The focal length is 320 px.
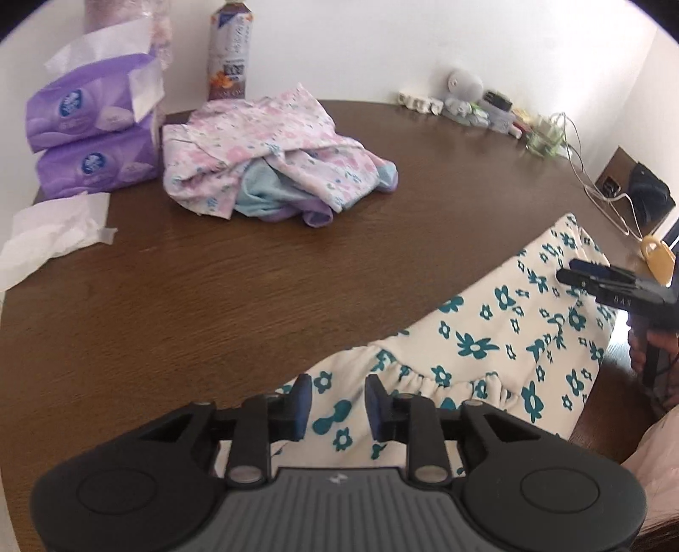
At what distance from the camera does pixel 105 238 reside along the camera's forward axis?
0.226m

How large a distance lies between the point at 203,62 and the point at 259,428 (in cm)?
54.0

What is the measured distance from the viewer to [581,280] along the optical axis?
284mm

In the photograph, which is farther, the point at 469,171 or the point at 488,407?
the point at 469,171

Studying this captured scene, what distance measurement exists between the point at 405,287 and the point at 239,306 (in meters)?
0.136

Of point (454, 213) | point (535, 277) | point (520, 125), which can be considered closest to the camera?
point (535, 277)

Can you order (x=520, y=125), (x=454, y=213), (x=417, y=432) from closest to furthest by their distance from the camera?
1. (x=417, y=432)
2. (x=454, y=213)
3. (x=520, y=125)

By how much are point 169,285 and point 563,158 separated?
1.160 metres

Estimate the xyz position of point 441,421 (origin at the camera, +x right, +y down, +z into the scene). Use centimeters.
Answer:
(3.2, 3.5, 9.1)

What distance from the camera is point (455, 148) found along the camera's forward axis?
1.622ft

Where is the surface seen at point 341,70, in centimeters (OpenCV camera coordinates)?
(0.4, -45.5, 48.0)

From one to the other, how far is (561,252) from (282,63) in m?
0.536

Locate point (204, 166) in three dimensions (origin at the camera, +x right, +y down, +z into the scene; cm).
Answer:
(-11.7, -12.3, 23.6)

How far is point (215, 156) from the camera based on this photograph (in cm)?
24.6

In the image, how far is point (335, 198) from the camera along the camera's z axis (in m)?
0.259

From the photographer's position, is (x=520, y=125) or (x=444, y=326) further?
(x=520, y=125)

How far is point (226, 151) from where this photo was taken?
0.822 ft

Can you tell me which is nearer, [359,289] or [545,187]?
[359,289]

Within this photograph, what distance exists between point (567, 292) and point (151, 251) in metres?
0.432

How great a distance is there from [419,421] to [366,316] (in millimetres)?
155

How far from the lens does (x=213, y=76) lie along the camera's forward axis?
0.352 meters

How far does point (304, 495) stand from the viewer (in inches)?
2.10

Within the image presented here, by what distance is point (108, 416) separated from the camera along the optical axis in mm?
152
